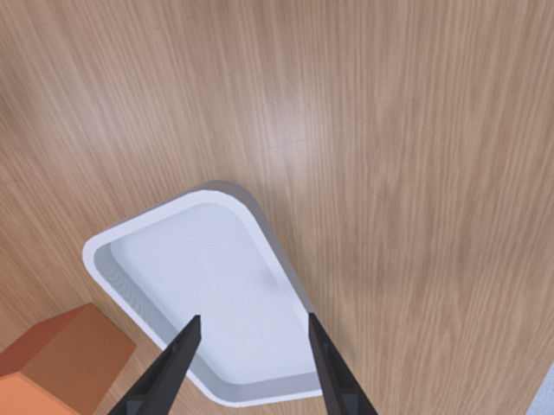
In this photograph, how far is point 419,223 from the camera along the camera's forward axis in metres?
0.143

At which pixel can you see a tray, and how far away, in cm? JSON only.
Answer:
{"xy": [215, 287], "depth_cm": 17.7}

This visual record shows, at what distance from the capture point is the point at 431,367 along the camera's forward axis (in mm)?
199

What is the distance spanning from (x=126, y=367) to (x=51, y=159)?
22.1 centimetres

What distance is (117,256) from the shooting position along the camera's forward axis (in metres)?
0.173

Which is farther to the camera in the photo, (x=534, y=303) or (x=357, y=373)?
(x=357, y=373)

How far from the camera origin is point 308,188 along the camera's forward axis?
14.0cm

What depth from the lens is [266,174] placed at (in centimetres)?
13.8

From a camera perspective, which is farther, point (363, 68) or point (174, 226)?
point (174, 226)

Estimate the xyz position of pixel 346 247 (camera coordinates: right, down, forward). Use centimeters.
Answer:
(4.7, 2.7, 15.5)

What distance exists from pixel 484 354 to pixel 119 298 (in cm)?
28.9

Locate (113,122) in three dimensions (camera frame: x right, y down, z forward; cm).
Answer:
(-9.4, -4.9, 13.4)

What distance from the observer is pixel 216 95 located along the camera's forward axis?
0.123 meters

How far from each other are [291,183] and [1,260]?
0.817ft

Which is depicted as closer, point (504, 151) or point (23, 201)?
point (504, 151)

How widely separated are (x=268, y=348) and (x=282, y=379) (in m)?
0.042

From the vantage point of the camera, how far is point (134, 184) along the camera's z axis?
149 millimetres

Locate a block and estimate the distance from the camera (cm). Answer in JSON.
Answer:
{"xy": [63, 364], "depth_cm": 17.0}

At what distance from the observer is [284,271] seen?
0.479ft
